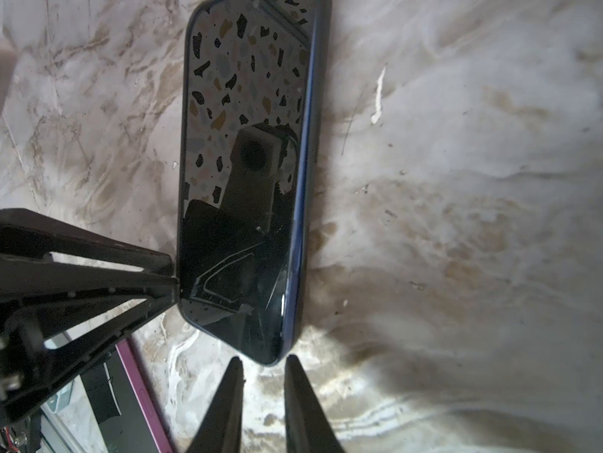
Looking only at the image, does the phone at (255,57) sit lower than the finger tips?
No.
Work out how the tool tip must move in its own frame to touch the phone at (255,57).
That's 0.2 cm left, 9.8 cm up and 6.4 cm forward.
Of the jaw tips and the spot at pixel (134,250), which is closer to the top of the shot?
The spot at pixel (134,250) is closer to the top edge than the jaw tips.
